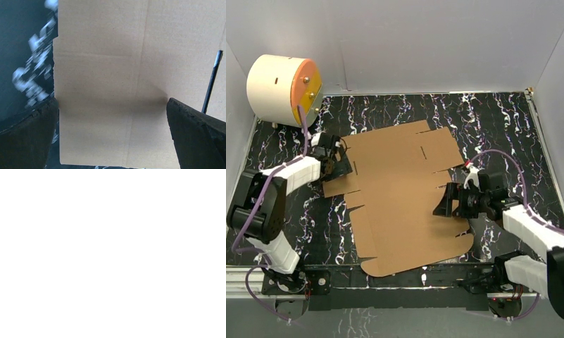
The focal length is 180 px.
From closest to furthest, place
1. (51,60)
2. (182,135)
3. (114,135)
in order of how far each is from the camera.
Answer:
(182,135), (51,60), (114,135)

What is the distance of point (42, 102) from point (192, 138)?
0.102 meters

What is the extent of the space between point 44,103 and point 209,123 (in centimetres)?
10.3

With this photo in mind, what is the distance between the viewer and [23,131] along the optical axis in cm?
9.3

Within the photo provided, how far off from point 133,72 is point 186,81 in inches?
1.72

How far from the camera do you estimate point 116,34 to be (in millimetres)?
132

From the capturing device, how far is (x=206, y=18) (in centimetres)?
12.9

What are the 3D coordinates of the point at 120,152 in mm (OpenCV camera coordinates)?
(7, 62, 167)

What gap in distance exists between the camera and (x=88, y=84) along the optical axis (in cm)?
14.4

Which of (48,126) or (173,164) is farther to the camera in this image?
(173,164)

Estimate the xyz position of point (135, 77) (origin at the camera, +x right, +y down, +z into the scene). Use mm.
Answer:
(18, -6, 143)

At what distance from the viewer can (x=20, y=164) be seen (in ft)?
0.301

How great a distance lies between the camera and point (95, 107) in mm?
150

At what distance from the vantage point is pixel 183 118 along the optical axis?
11.4cm

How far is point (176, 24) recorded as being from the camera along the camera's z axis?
13.0 centimetres

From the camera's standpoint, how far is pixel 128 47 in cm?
13.5

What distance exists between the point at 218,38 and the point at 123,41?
2.81 inches

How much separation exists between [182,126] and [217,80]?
58 millimetres

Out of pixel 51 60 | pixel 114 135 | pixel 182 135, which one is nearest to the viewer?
pixel 182 135

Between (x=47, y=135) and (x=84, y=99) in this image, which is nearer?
(x=47, y=135)

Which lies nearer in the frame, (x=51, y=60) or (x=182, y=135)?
(x=182, y=135)

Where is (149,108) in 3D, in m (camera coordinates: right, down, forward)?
(0.030, 0.020, 0.152)

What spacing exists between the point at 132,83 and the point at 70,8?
2.79 inches
